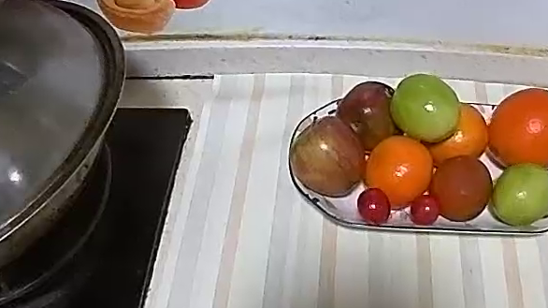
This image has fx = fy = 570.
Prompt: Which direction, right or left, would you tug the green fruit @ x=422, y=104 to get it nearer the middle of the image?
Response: Left

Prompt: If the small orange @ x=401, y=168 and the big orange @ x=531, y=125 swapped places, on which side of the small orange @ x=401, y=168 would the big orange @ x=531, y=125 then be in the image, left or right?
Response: Left

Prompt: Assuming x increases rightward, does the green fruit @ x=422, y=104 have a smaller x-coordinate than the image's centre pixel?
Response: No

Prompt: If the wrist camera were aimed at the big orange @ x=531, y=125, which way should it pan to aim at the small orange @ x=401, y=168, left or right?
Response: Left

